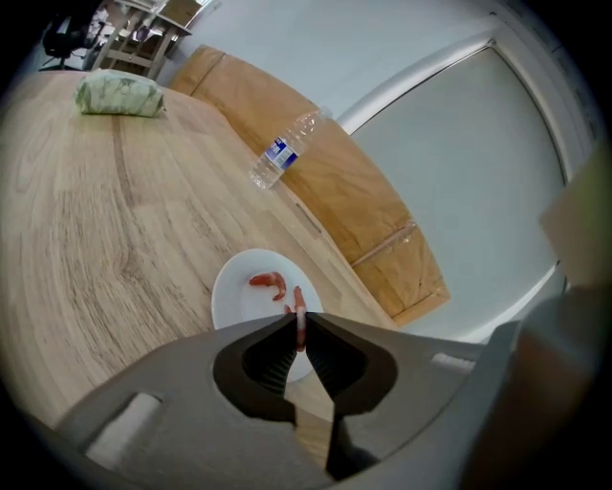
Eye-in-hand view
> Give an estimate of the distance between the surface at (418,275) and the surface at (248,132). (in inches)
Around 34.5 in.
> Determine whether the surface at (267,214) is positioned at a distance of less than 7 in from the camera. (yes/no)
No
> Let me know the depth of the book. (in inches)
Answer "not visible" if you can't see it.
not visible
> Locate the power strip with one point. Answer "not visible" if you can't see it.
not visible
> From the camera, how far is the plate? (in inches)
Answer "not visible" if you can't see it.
Looks like 5.2 in.
